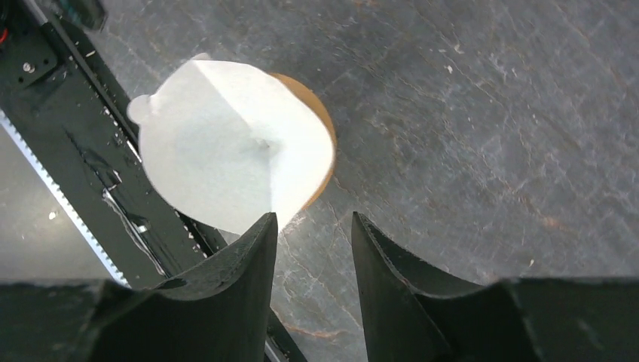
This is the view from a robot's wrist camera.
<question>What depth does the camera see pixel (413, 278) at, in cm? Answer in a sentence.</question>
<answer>Pixel (413, 278) has a depth from the camera of 7.6 centimetres.</answer>
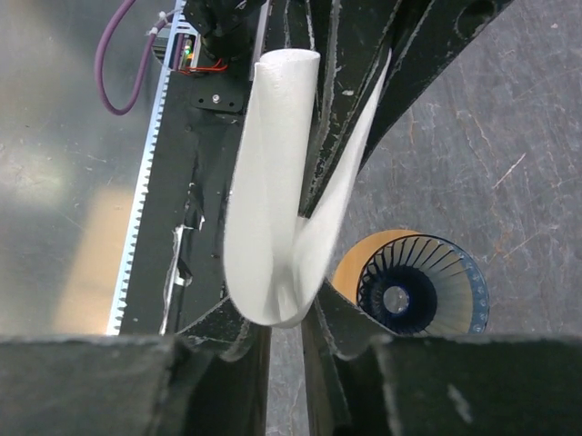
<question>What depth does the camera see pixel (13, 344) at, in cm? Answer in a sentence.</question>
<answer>Pixel (13, 344) has a depth from the camera of 3.4 centimetres.</answer>
